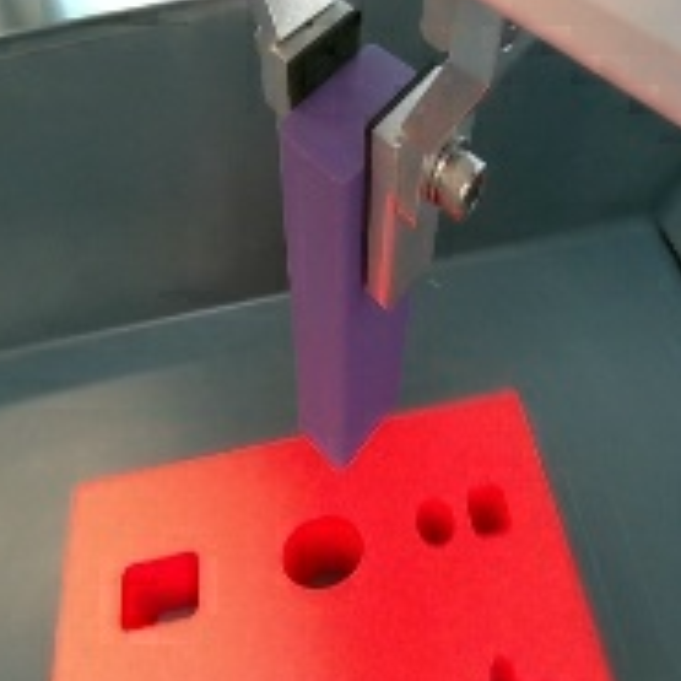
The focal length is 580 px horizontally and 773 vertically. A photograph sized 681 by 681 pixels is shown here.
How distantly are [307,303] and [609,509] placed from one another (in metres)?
0.235

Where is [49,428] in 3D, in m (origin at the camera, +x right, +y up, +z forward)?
(-0.186, -0.042, 0.359)

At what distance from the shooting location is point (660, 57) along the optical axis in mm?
66

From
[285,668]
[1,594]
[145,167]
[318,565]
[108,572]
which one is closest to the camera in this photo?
[285,668]

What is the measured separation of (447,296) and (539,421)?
3.55 inches

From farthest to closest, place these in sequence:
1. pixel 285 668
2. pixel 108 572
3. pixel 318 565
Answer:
pixel 318 565 > pixel 108 572 > pixel 285 668

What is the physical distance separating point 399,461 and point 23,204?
0.259 m

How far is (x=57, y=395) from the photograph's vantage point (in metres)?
0.371

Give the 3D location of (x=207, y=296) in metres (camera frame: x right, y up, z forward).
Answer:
(-0.092, 0.023, 0.396)

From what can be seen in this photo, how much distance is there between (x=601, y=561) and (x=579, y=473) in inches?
1.56

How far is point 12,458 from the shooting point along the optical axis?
13.78 inches

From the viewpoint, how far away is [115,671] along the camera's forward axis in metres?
0.239

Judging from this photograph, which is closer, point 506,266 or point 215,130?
point 215,130

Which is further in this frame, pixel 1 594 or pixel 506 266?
pixel 506 266

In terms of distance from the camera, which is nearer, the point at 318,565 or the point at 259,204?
the point at 318,565

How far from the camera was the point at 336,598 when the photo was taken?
0.819ft

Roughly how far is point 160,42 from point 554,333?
27.7 cm

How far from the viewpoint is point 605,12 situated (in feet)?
0.223

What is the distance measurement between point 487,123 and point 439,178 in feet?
0.915

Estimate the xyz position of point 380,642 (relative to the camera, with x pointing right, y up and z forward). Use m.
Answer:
(0.017, -0.095, 0.240)

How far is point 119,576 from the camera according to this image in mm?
260

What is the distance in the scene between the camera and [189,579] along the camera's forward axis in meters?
0.276

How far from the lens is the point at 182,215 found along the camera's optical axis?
1.206 ft
